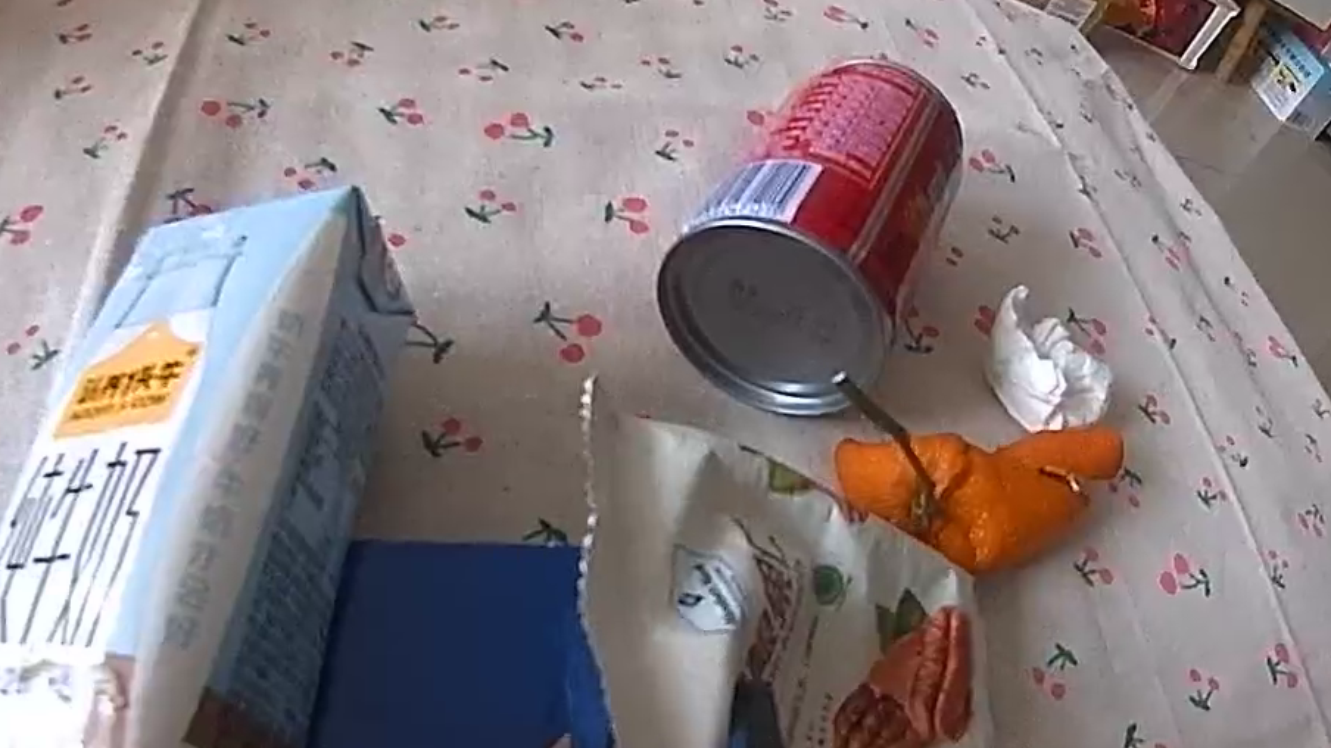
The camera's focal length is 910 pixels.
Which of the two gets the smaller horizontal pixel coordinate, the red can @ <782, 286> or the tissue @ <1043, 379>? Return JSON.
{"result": "the red can"}
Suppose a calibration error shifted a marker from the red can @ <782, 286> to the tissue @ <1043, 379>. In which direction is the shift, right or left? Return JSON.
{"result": "right"}
